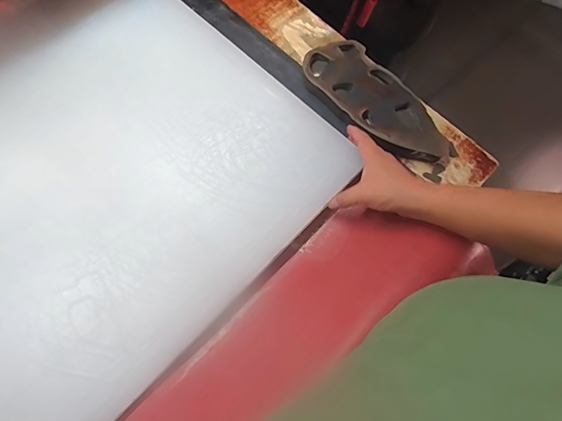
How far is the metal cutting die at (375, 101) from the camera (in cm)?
56.7
